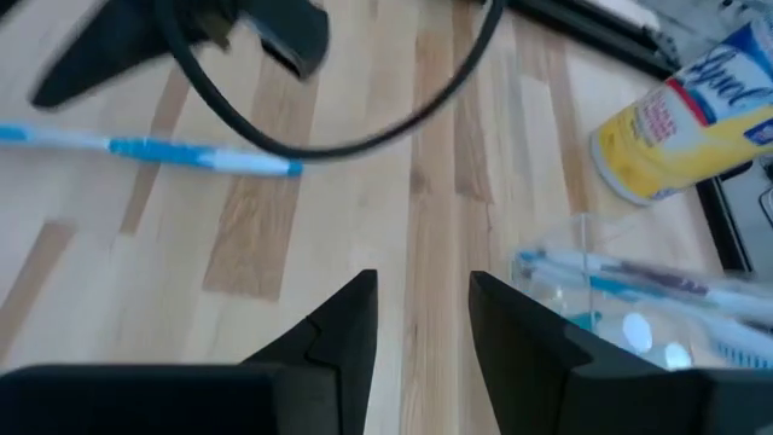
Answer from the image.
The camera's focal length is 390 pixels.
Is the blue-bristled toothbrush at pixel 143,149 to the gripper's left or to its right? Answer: Left
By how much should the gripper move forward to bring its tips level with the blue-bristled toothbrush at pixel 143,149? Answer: 150 millimeters
